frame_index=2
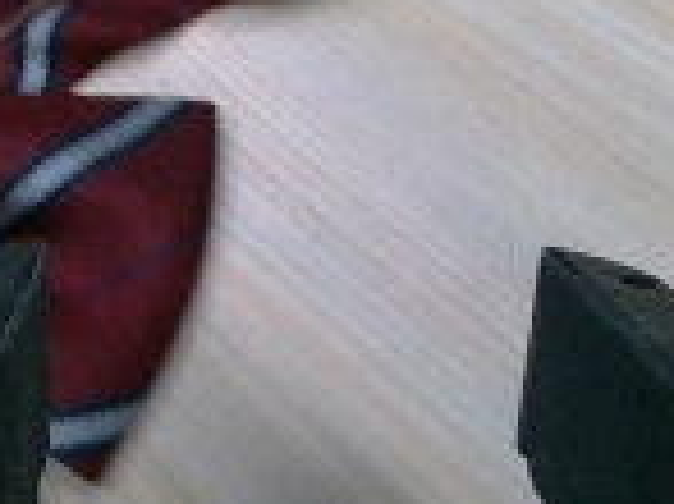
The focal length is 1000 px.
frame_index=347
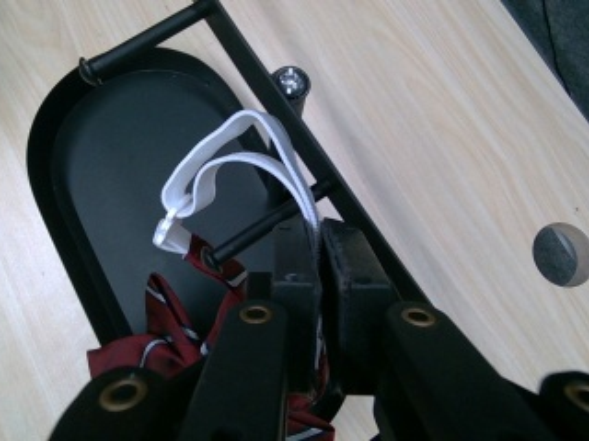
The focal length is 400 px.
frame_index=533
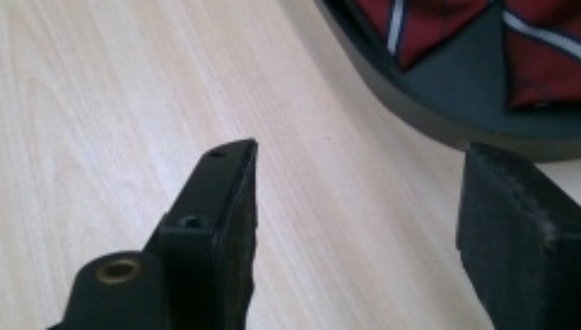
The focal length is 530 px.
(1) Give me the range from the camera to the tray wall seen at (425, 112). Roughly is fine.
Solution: about 177 millimetres
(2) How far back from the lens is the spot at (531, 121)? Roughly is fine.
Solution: about 188 millimetres
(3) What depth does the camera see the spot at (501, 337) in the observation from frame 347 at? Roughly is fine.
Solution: about 298 millimetres
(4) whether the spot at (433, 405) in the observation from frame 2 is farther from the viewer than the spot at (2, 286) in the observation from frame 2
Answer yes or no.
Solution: yes
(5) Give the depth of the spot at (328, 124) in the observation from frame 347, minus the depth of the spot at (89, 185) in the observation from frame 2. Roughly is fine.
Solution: 177 millimetres
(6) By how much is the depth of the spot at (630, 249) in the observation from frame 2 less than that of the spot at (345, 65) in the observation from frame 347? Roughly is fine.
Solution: 176 millimetres
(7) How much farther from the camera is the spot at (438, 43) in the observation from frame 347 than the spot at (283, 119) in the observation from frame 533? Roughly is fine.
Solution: 127 millimetres
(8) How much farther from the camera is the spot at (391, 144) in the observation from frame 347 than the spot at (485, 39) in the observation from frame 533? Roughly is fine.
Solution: 118 millimetres
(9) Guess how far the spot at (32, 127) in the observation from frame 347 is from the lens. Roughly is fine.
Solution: about 269 millimetres
